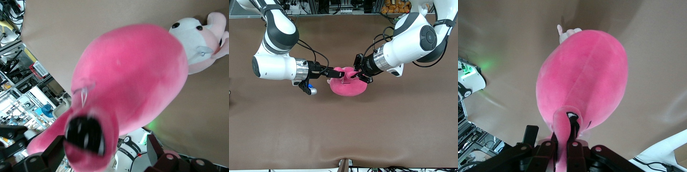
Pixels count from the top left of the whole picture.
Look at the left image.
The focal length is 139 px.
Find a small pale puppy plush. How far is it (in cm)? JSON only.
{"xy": [200, 43], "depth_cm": 24.8}
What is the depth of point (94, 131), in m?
0.125
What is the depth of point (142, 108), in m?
0.159
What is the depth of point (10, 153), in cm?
20.9
